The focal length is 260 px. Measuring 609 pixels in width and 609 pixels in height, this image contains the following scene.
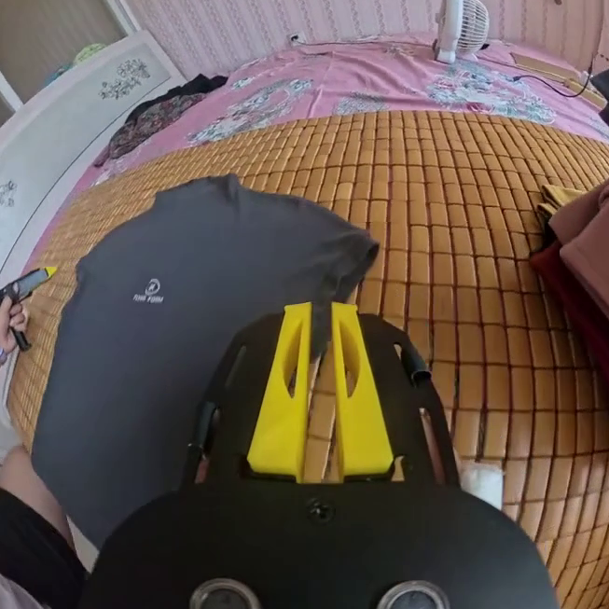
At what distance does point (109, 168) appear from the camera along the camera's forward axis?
28.39 inches

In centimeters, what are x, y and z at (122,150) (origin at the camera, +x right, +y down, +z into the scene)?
(-67.9, -56.2, 73.6)

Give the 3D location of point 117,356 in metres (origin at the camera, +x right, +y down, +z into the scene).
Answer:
(-0.232, 0.064, 0.275)

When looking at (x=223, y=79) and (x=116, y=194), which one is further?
(x=223, y=79)

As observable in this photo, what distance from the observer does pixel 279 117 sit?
44.9cm

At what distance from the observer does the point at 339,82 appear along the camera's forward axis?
1.566 ft

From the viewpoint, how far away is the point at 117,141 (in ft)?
2.526

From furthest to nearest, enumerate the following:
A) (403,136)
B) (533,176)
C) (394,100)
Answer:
(394,100)
(403,136)
(533,176)

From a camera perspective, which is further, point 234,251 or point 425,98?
point 425,98

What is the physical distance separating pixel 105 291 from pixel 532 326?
1.756 feet

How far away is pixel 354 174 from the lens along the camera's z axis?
11.74 inches

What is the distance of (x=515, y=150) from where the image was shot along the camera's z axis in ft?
0.815

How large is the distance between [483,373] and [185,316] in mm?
288

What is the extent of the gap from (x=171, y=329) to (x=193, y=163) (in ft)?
1.225

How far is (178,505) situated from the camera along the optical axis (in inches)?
1.72

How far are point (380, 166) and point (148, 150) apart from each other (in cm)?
71.5

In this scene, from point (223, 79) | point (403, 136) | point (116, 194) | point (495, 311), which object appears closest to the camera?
point (495, 311)

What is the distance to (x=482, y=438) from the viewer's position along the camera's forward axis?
14.2 centimetres

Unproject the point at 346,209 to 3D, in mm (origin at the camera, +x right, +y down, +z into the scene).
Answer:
(45, -103, 271)

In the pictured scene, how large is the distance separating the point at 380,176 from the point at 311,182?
0.286 ft

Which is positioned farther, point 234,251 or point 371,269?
point 234,251

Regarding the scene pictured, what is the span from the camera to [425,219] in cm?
23.8

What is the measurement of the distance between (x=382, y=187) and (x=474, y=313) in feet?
0.568
